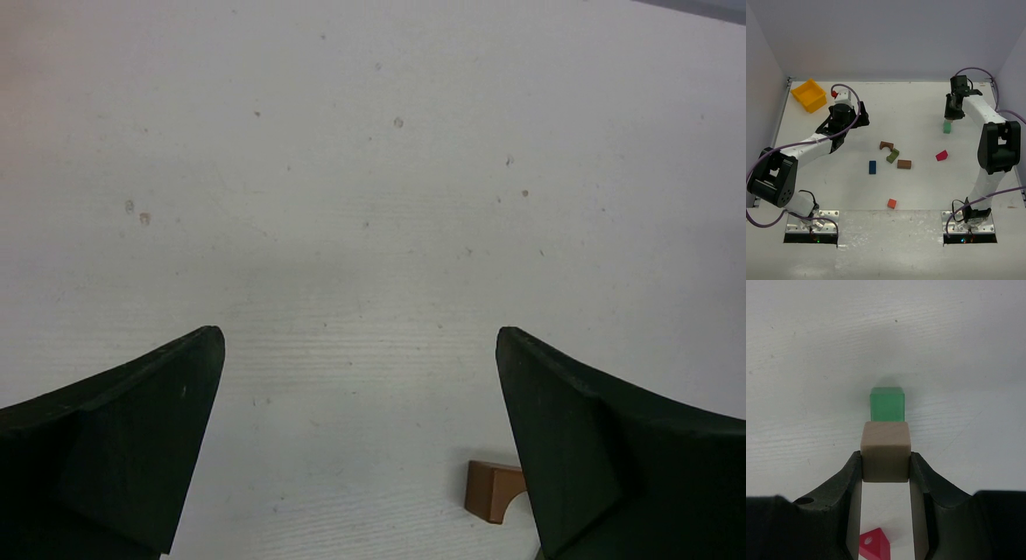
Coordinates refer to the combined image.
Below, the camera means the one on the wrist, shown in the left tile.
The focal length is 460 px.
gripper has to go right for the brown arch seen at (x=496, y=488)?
yes
